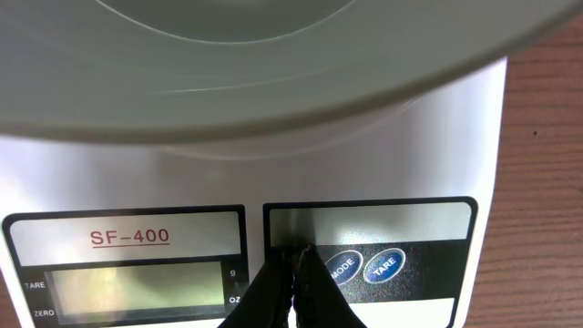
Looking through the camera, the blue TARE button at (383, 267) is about 10 cm away.
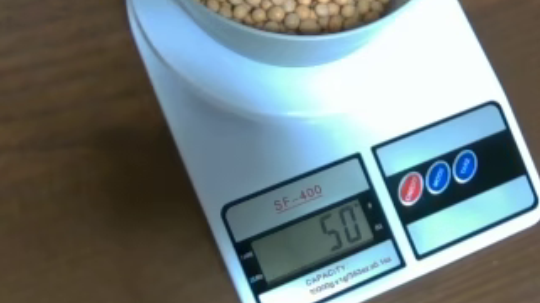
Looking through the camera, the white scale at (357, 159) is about 25 cm away.
